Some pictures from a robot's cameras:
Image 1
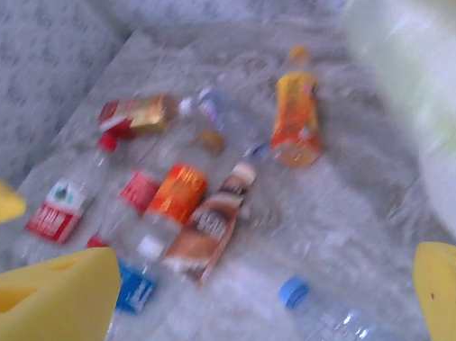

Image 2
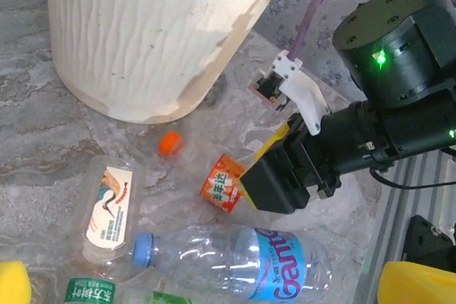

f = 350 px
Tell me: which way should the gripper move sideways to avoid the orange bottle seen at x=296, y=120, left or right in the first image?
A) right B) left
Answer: B) left
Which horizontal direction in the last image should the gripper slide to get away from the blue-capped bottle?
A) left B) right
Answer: A) left
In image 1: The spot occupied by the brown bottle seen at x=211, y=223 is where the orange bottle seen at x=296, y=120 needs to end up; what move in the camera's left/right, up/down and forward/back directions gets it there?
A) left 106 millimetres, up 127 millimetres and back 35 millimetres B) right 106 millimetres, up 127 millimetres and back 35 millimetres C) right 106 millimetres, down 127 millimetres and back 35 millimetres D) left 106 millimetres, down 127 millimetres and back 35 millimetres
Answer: D) left 106 millimetres, down 127 millimetres and back 35 millimetres
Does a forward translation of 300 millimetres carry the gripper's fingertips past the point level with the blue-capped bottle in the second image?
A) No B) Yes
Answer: B) Yes
